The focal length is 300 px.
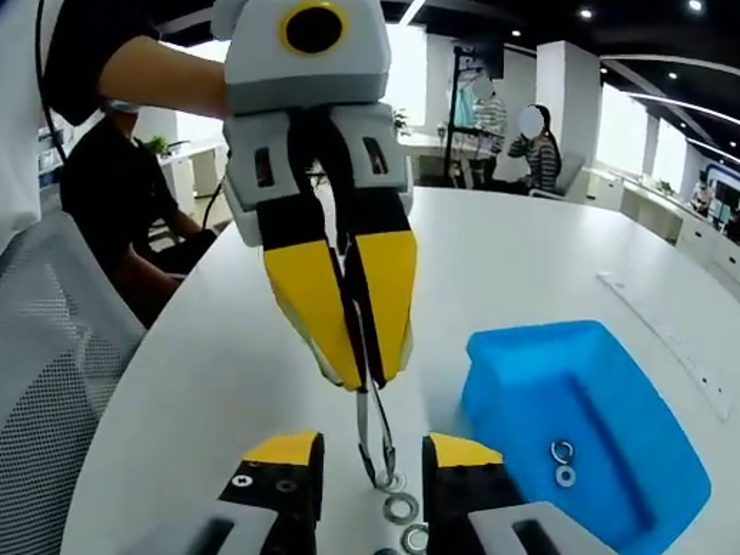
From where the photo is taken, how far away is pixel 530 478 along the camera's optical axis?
98 millimetres

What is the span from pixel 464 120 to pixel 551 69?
2.96m

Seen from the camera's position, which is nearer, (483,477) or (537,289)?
(483,477)

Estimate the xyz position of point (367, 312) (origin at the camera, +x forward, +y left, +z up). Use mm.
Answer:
(89, 1, -10)

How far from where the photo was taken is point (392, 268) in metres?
0.09

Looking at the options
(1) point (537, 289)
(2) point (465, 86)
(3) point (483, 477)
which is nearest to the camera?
(3) point (483, 477)

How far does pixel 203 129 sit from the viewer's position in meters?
3.60

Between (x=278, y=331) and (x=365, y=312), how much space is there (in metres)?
0.18

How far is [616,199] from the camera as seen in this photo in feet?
7.11

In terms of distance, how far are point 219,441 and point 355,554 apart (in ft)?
0.35

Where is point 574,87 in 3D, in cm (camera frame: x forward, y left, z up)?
(277.3, -270.6, 263.2)

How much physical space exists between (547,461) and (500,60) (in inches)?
76.01

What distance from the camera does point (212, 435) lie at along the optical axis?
15.7cm

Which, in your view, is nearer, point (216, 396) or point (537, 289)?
point (216, 396)

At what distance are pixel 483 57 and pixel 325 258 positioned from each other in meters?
2.00

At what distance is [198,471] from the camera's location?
132 mm

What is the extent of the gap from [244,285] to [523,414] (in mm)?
297

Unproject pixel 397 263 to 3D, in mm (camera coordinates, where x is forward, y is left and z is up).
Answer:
(95, -9, 4)

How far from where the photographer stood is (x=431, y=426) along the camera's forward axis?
172 mm

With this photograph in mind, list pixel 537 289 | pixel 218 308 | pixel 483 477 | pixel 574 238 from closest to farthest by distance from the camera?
pixel 483 477, pixel 218 308, pixel 537 289, pixel 574 238

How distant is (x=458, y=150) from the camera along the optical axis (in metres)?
2.00

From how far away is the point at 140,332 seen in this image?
0.24 meters

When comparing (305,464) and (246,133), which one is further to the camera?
(246,133)
